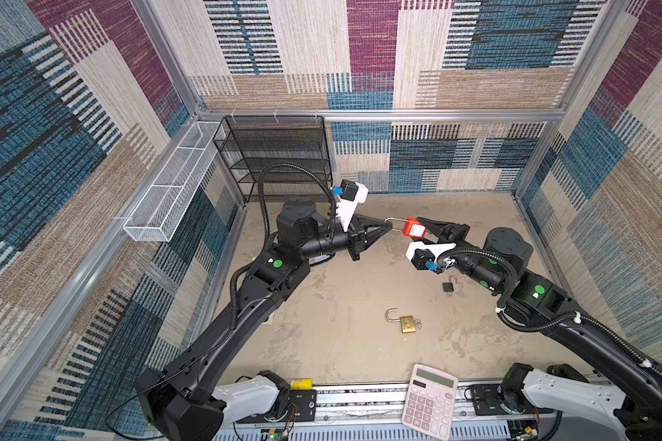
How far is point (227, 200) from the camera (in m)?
1.169
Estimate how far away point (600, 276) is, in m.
0.840
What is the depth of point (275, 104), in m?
0.956
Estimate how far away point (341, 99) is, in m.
0.955
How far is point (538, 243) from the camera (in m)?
1.141
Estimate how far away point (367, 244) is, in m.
0.592
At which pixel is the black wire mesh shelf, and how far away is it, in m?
(250, 143), 1.062 m
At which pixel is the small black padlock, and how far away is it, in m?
(446, 286), 0.967 m
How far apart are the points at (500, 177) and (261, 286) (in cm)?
110.2
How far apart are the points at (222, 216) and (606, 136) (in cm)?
129.6
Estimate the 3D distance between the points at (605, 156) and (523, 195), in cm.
45.1
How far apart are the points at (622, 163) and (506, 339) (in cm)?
57.2
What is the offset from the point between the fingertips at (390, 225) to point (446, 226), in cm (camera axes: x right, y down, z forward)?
10.7, 0.3, -4.4
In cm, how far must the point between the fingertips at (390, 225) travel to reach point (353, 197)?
11.7
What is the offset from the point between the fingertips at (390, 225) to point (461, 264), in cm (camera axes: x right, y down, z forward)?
13.0, 7.3, -6.8
